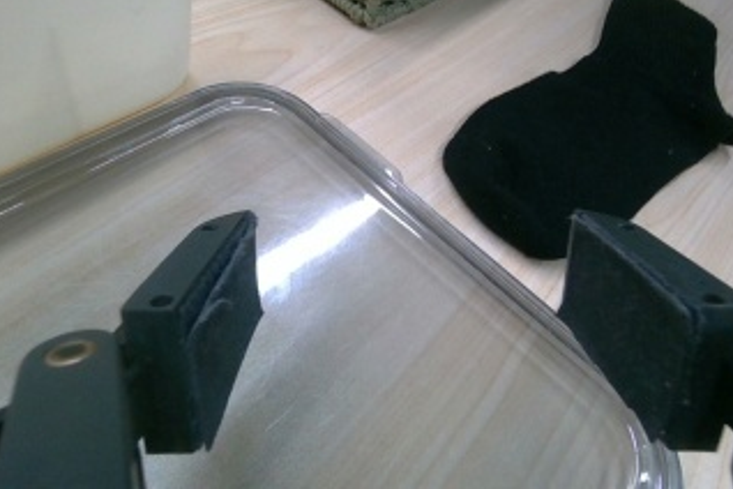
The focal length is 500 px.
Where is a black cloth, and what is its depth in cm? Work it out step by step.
Pixel: (586, 137)
Edge pixels: (553, 72), (655, 191)
Apparent size = √((655 - 553)² + (191 - 72)²) = 157 px
Physical size ≈ 7.9 cm
Distance from the camera = focal length · physical size / apparent size = 500 · 7.9 / 157 = 25.2 cm
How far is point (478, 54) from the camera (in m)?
0.26
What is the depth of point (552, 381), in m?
0.16
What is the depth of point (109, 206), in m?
0.16
